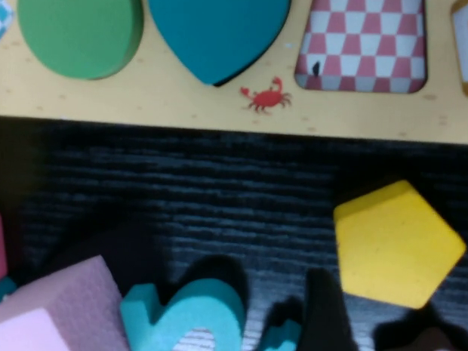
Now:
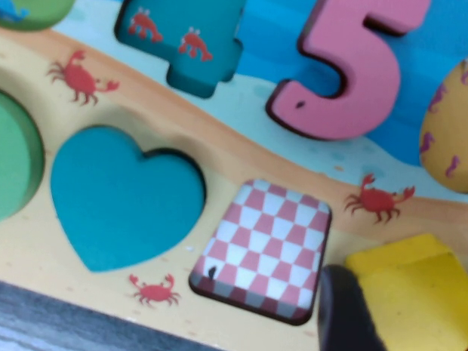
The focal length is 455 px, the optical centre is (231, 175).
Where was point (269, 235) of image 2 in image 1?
[364, 12]
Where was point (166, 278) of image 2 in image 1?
[273, 81]
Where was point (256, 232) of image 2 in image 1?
[349, 13]
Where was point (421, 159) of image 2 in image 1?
out of view
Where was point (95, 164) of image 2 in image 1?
out of view
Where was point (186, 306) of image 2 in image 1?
[300, 104]
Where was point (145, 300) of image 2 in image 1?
[260, 108]
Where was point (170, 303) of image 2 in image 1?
[283, 105]
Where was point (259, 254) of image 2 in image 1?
[358, 35]
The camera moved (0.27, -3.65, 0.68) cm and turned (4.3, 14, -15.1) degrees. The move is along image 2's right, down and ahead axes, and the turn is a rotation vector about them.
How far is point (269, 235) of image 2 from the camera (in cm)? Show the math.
Same point in image 1: (364, 12)
Lens distortion: small
Without the rotation = (364, 12) rotated by (-4.3, -14, 15.1) degrees = (279, 79)
Shift in y = 79 − 235 = -156 px
Pixels from centre = 79 − 175 = -96 px
Depth = (focal length × move down − pixels from centre × move ahead) ÷ shift = (455 × (-3.65) − (-96) × 0.68) ÷ (-156) = (-1660.75 − (-65.28)) ÷ (-156) = -1595.47 ÷ (-156) = 10.2 cm
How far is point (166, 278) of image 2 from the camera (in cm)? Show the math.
Same point in image 1: (273, 81)
Lens distortion: small
Without the rotation = (273, 81) rotated by (-4.3, -14, 15.1) degrees = (181, 115)
Shift in y = 115 − 278 = -163 px
Pixels from centre = 115 − 175 = -60 px
Depth = (focal length × move down − pixels from centre × move ahead) ÷ shift = (455 × (-3.65) − (-60) × 0.68) ÷ (-163) = (-1660.75 − (-40.8)) ÷ (-163) = -1619.95 ÷ (-163) = 9.9 cm
